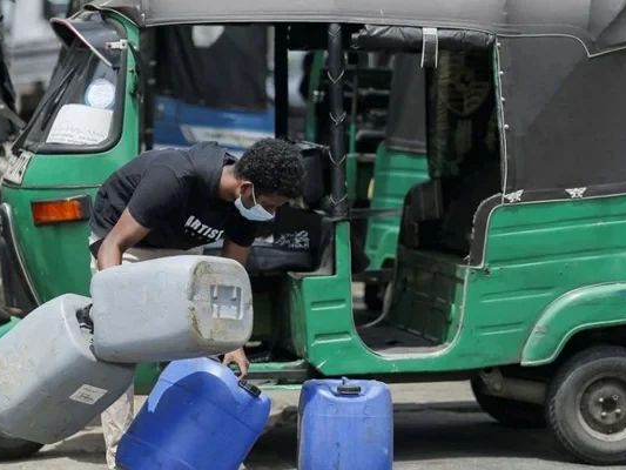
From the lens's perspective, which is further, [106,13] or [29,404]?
[106,13]

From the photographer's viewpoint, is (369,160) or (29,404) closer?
(29,404)

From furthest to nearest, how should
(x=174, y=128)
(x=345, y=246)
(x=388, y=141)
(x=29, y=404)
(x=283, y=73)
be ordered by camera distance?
(x=174, y=128)
(x=388, y=141)
(x=283, y=73)
(x=345, y=246)
(x=29, y=404)

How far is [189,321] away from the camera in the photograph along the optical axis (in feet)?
32.4

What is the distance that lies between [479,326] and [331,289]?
2.47 ft

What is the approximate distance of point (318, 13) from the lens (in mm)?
12789

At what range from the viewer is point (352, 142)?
21718 millimetres

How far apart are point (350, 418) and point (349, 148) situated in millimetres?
10622

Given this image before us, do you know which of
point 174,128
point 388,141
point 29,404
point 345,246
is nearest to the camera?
point 29,404

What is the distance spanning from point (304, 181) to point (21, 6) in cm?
2243

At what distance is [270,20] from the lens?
12.8m

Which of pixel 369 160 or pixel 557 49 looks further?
pixel 369 160

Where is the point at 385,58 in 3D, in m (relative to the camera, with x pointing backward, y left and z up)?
(-25.15, -0.65, 1.57)

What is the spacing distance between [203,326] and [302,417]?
61.2 inches

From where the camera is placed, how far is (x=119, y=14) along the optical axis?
13043 mm

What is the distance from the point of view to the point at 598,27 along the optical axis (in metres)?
13.2

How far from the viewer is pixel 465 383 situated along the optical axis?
1809cm

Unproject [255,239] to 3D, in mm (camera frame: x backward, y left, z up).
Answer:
(-13517, 274, -20)

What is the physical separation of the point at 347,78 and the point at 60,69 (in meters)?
7.06

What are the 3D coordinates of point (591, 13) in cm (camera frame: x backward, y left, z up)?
(-1320, -130, 103)

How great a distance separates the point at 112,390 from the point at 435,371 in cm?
320

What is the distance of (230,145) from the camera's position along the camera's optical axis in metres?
28.0

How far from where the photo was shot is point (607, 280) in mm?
13392
